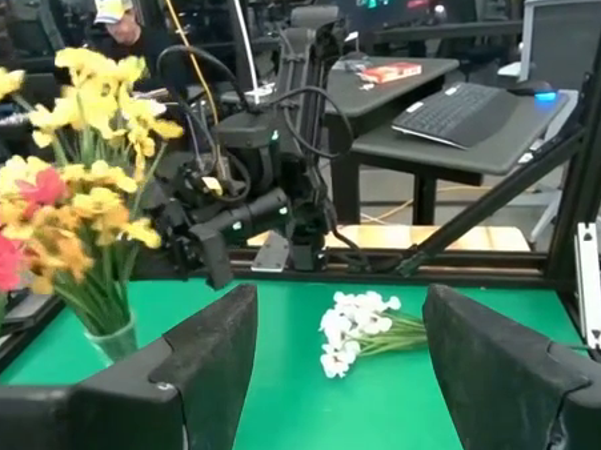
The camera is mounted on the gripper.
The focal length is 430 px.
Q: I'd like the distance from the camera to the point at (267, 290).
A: 25.7 inches
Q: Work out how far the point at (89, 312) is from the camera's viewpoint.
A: 13.9 inches
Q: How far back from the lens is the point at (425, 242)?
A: 24.5 inches
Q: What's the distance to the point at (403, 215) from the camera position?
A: 101.4 inches
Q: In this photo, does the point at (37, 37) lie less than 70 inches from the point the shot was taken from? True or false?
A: False
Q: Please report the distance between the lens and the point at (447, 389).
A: 3.7 inches
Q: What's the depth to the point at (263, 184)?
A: 17.5 inches
